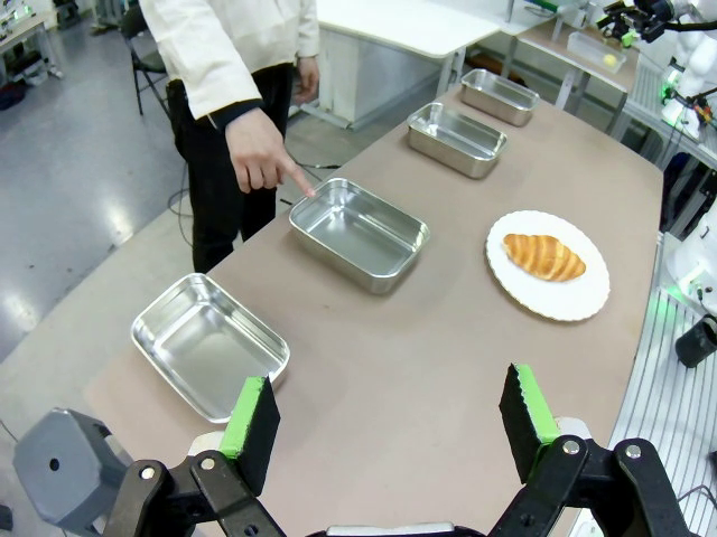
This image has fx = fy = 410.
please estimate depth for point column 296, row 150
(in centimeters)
About 218 cm from the camera.
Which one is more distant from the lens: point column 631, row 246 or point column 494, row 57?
Point column 494, row 57 is farther.
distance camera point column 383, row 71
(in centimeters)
I'd say 215 cm.
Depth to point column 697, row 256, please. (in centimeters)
Depth: 72 cm.
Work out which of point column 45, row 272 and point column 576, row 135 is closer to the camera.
The nearer one is point column 576, row 135.
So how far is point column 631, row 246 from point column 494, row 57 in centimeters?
Somewhere around 309 cm.
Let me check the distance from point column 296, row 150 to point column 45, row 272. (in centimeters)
About 150 cm, straight-line.
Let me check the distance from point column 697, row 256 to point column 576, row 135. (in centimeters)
Roughly 43 cm.
